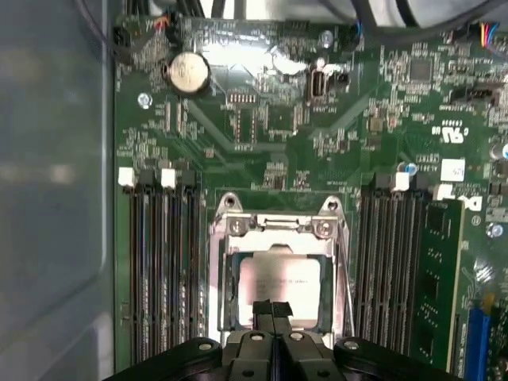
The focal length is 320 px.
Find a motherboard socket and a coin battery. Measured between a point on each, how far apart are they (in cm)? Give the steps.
Motherboard socket: at (279, 228), depth ≈ 16.9 cm
Coin battery: at (188, 74), depth ≈ 16.1 cm
Gap in the image plane ≈ 9.3 cm
Depth gap = 16.9 - 16.1 = 0.8 cm
Distance = sqrt(gap in the image plane^2 + depth gap^2) = sqrt(9.3^2 + 0.8^2) = 9.3 cm
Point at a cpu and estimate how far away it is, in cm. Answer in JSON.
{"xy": [280, 282], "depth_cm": 16.9}
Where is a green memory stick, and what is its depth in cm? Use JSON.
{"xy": [435, 277], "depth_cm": 15.8}
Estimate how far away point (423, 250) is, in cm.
16.9
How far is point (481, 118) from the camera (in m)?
0.172
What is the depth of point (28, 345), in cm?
11.1
